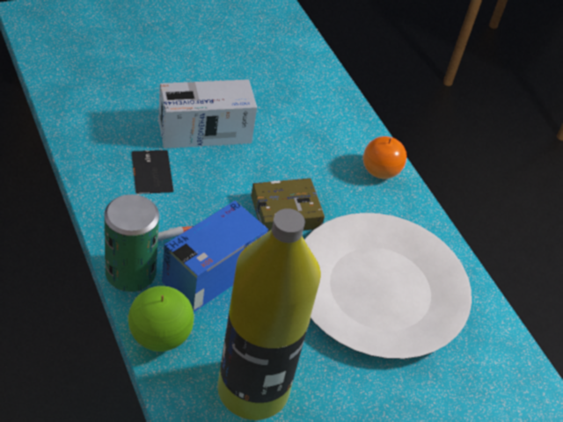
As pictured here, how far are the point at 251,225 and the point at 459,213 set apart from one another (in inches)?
54.15

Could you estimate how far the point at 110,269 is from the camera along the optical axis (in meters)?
1.144

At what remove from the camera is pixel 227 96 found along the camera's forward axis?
4.376 ft

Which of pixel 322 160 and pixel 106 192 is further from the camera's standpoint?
pixel 322 160

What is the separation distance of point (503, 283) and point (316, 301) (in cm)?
123.1

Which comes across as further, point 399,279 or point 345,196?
point 345,196

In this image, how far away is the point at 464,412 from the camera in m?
1.116

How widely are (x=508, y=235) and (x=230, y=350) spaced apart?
156.4 centimetres

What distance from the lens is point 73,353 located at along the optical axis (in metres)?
1.997

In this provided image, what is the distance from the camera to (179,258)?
43.98 inches

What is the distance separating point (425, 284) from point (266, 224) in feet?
0.759

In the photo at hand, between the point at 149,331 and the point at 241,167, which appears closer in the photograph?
the point at 149,331

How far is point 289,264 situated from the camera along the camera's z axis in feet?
2.903

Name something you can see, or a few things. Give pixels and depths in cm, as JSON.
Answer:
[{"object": "plate", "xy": [388, 286], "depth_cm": 122.7}, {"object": "box", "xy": [206, 113], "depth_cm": 131.4}]

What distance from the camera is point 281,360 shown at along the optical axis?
97.9 cm

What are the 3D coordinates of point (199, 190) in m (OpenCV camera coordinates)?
(-0.118, -0.030, 1.303)

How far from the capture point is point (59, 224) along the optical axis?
2.232 m

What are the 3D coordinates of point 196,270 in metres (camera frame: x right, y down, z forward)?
(-0.104, 0.073, 1.108)
